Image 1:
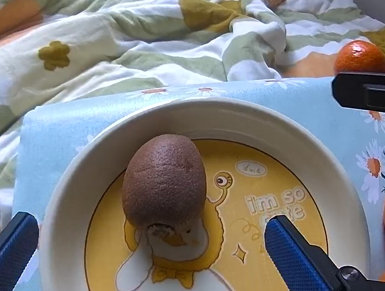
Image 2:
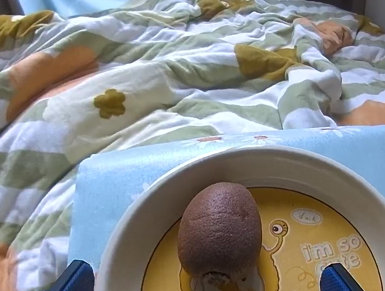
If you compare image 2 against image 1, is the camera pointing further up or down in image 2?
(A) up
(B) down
A
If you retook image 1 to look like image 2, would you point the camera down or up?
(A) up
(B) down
A
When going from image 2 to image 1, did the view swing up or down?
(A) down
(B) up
A
